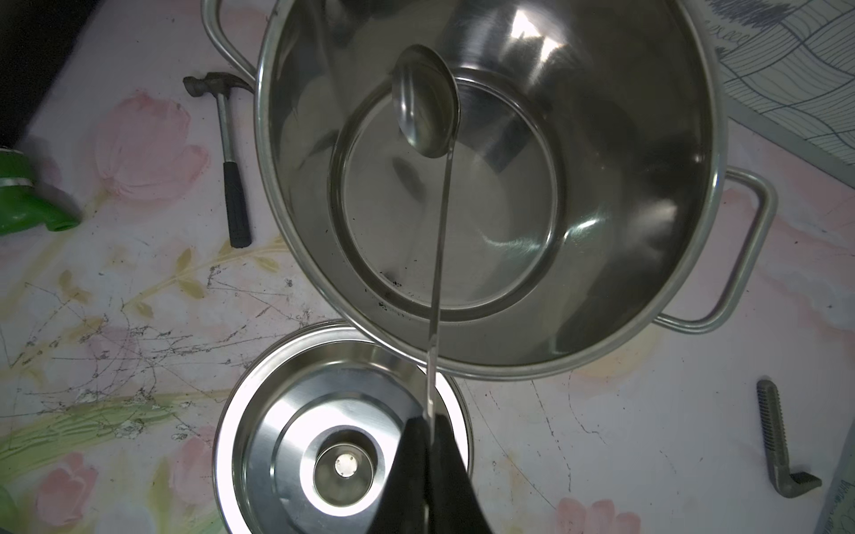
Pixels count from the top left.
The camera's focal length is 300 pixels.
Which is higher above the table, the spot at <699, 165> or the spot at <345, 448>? spot at <699, 165>
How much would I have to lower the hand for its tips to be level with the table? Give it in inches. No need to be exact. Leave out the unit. 9
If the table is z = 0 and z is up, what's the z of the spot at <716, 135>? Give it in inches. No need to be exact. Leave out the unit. 7
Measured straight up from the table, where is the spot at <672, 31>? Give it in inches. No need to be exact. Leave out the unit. 6
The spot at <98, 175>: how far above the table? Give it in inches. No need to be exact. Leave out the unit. 0
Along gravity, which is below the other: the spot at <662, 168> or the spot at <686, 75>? spot at <662, 168>
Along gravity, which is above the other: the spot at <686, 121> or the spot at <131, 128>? spot at <686, 121>
